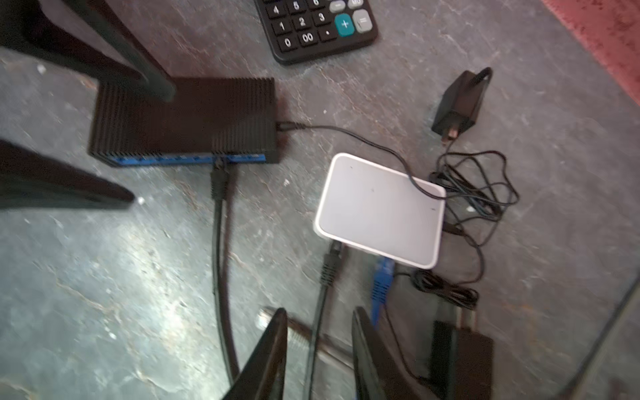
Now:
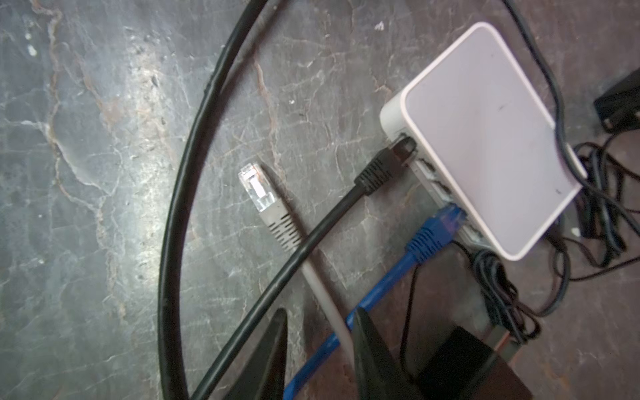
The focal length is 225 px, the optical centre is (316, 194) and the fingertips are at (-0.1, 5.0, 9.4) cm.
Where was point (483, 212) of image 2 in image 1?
[397, 253]
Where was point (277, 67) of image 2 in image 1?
[243, 246]
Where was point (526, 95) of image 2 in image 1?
[382, 172]
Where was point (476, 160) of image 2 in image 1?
[376, 228]
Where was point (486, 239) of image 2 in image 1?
[409, 265]
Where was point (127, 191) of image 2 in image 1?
[198, 379]
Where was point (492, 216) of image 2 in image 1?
[403, 251]
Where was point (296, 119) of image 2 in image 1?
[269, 267]
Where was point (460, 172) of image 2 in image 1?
[371, 242]
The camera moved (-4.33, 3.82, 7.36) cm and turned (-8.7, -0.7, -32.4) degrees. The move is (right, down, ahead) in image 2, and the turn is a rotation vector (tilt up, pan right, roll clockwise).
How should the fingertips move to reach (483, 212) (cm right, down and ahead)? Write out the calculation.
Same point in image 1: (397, 253)
Lens distortion: small
Corrected for the turn = (397, 253) rotated by (8.7, 0.7, 32.4) degrees = (363, 253)
Parallax in x = 363 - 483 = -120 px
Pixels from centre = 363 - 316 = 47 px
Depth = (focal length × move right - pixels from centre × move ahead) / parallax = (225 × (-4.33) - 47 × 7.36) / (-120) = (-974.25 - 345.92) / (-120) = -1320.17 / (-120) = 11.0 cm
Right of the camera = (x - centre x) × depth / focal length = (483 - 316) × 11.0 / 225 = 8.2 cm
Down from the camera = (y - centre y) × depth / focal length = (212 - 194) × 11.0 / 225 = 0.9 cm
From the fingertips = (right, down, depth) - fingertips = (8.2, 0.9, 11.0) - (-0.1, 5.0, 9.4) = (8.3, -4.1, 1.6) cm
Would closing now pinch that exact spot? no
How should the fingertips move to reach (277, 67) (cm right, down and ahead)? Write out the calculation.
Same point in image 1: (243, 246)
Lens distortion: small, but non-square pixels can throw off triangulation
Depth by eye ≈ 11.9 cm
Right of the camera ≈ -2.0 cm
Down from the camera ≈ -6.3 cm
From the fingertips = (right, down, depth) - fingertips = (-2.0, -6.3, 11.9) - (-0.1, 5.0, 9.4) = (-1.9, -11.3, 2.5) cm
Would closing now pinch that exact spot? no
